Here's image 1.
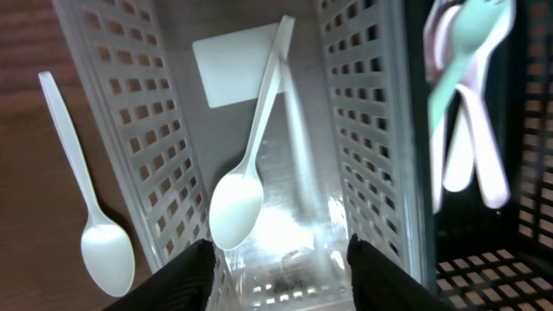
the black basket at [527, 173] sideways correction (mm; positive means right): +185
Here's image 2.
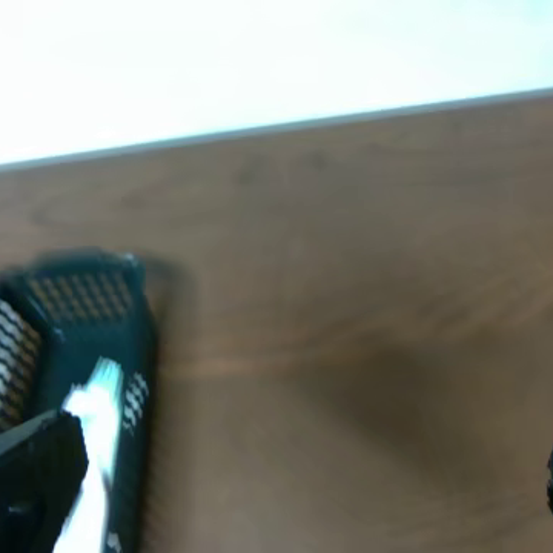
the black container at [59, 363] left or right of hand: left
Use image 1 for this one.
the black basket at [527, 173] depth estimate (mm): 205
